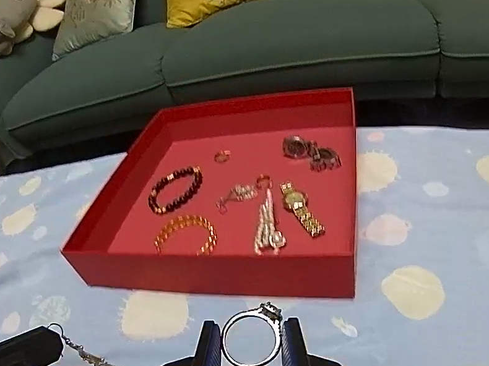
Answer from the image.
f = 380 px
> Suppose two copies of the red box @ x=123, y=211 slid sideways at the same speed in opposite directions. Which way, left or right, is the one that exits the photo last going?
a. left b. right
b.
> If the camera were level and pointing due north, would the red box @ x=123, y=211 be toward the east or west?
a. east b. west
b.
